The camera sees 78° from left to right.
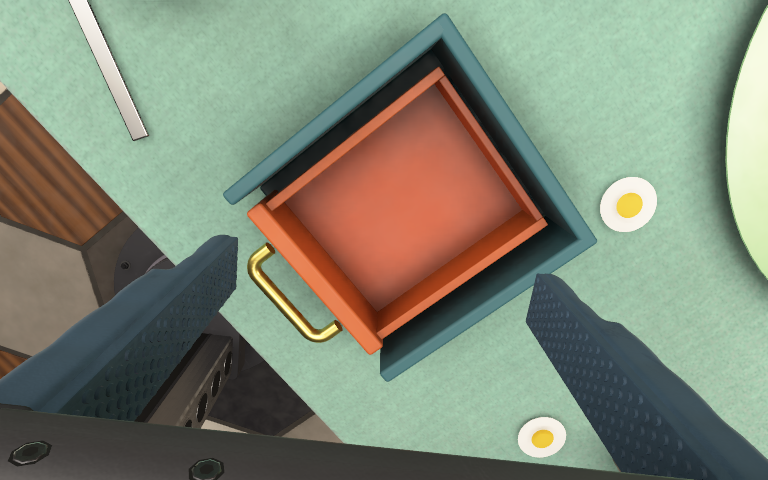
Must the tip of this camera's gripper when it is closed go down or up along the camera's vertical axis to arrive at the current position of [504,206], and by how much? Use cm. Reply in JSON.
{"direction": "up", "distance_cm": 4.7}

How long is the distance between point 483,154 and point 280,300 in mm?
214

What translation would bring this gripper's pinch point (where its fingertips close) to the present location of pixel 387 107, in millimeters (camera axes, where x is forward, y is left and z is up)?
(149, -2, 117)

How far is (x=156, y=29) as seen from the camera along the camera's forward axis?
39.8cm

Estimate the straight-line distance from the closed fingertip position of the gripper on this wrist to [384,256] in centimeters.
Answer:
22.7

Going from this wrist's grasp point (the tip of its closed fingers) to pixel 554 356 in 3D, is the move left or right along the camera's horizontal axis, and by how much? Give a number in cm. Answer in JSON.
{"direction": "right", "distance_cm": 6.3}

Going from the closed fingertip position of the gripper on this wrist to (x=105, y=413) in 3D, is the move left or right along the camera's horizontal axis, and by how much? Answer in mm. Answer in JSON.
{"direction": "left", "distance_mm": 64}

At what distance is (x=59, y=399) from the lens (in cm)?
9.2

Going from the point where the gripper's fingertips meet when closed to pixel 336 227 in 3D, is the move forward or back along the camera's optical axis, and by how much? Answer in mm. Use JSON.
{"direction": "forward", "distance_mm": 219}

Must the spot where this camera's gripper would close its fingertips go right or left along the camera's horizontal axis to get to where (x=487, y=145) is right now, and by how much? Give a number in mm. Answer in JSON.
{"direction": "right", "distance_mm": 79}

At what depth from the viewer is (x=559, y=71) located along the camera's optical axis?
0.408 m

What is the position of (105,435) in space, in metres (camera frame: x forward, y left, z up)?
(0.070, 0.041, -0.029)

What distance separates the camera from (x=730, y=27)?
39.8cm

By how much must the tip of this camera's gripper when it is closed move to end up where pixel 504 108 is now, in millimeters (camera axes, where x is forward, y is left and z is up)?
(126, -84, 110)

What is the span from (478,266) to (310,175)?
6.11 inches

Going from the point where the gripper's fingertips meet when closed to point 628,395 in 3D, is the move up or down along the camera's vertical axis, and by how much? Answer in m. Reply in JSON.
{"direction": "down", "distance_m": 0.024}

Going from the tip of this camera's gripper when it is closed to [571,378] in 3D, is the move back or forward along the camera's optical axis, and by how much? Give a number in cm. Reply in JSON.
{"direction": "back", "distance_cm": 4.7}

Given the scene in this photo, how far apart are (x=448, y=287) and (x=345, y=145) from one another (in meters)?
0.144

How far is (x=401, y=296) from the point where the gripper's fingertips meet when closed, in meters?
0.237

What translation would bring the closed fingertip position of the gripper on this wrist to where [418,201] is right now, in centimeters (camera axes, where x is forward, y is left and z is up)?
(21.2, -3.0, 5.2)
